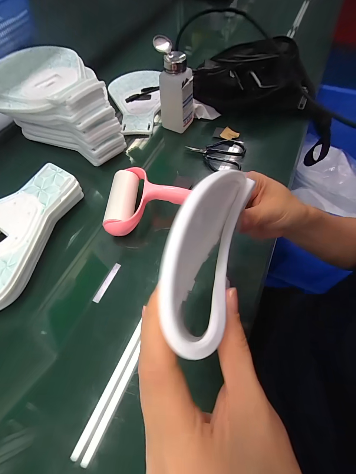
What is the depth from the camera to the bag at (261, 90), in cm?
48.3
